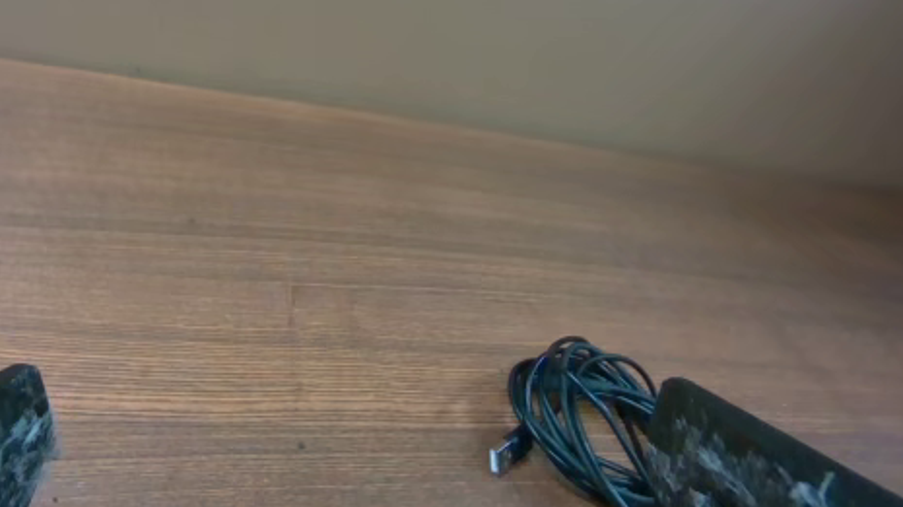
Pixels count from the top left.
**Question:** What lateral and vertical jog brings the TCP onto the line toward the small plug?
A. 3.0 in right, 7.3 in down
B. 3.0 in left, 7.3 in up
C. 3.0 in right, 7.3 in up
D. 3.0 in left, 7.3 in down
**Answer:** A.

